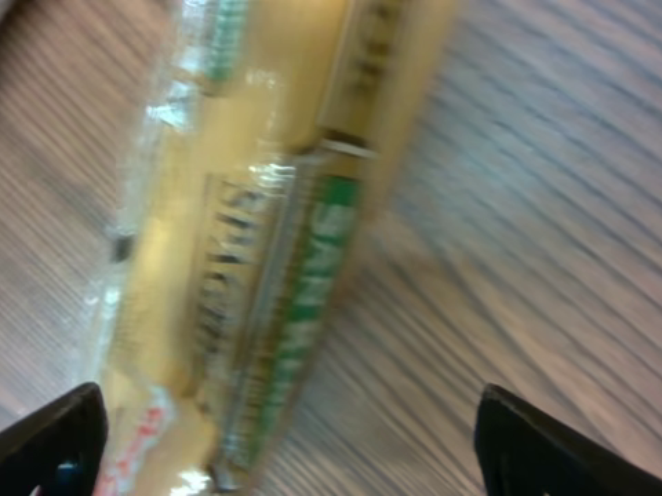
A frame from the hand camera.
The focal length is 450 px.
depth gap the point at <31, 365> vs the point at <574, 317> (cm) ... 2.3
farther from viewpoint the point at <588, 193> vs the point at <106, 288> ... point at <106, 288>
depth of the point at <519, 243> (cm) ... 13.9
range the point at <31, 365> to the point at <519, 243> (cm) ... 18.4
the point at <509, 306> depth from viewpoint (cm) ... 14.4
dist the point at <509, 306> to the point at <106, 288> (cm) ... 13.7
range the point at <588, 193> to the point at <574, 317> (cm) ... 3.8
